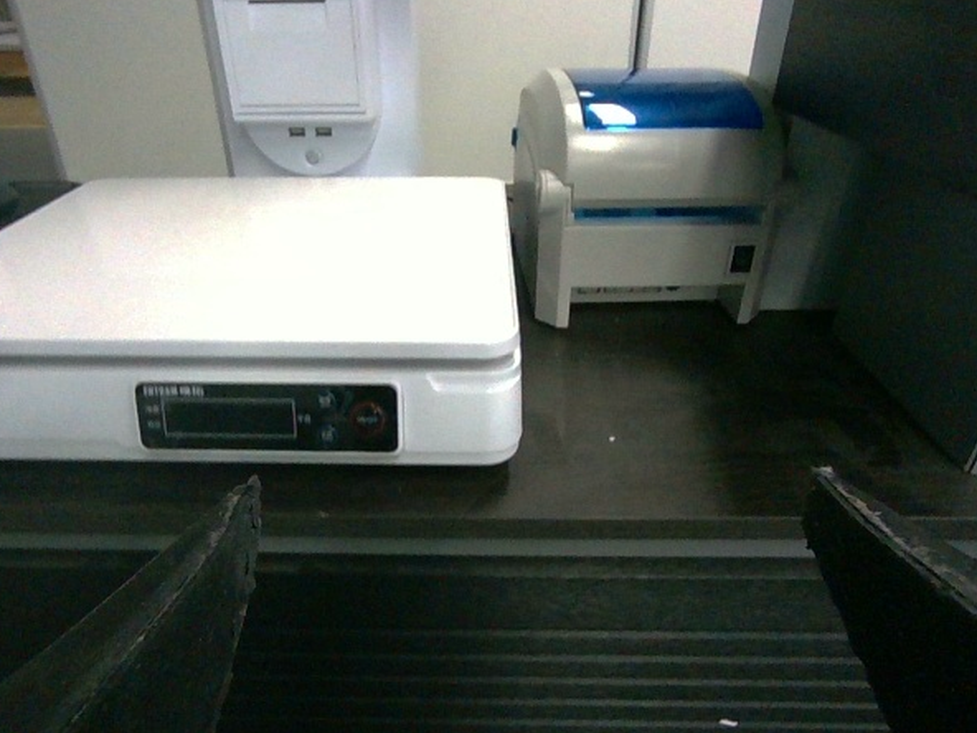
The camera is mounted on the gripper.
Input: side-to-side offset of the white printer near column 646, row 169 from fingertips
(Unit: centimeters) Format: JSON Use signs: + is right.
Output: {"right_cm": 10.9}
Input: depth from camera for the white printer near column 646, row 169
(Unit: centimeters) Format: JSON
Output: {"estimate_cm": 45.3}
